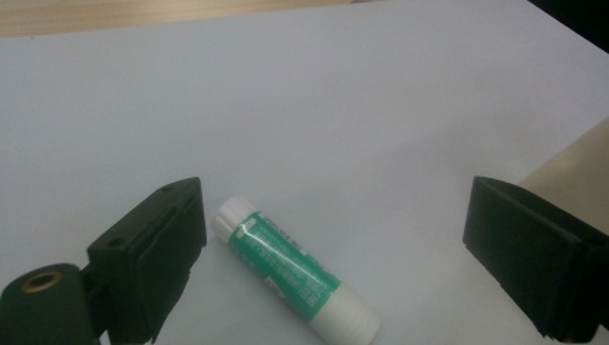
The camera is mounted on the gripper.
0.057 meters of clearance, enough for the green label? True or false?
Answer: True.
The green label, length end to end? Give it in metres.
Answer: 0.055 meters.
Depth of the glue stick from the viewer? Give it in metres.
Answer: 0.141 meters.
